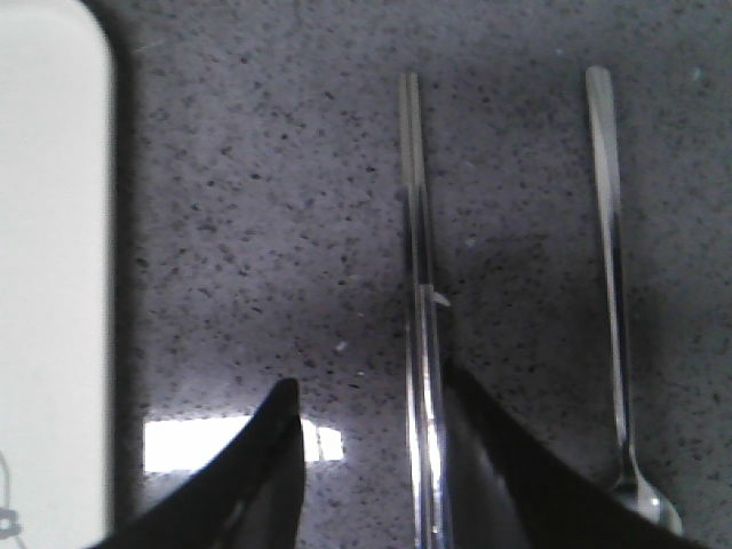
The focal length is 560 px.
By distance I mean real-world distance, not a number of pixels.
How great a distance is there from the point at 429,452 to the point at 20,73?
19.4 cm

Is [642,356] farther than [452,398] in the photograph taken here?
Yes

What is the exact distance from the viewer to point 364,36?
0.662 ft

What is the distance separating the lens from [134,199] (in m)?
0.20

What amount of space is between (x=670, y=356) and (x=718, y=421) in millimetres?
27

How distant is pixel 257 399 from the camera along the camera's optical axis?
0.20 meters

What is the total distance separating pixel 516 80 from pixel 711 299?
10.1cm

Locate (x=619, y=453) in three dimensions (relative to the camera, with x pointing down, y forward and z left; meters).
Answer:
(0.065, 0.193, -0.087)

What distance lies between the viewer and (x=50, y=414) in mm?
194

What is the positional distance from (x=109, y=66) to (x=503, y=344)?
0.534ft

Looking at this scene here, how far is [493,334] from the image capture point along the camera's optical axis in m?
0.20

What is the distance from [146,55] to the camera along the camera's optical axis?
202 mm

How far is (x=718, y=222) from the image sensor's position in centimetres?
19.7

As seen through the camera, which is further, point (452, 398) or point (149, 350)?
point (149, 350)

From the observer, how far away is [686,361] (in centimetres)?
19.4

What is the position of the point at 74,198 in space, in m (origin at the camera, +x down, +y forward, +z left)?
(-0.022, 0.198, 0.100)

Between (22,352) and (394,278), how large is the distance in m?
0.13

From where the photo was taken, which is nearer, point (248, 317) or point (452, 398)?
point (452, 398)

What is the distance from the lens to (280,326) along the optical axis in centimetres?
19.6

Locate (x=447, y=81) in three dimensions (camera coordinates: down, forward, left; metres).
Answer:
(-0.064, 0.200, -0.030)

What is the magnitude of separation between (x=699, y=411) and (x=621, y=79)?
0.385 ft
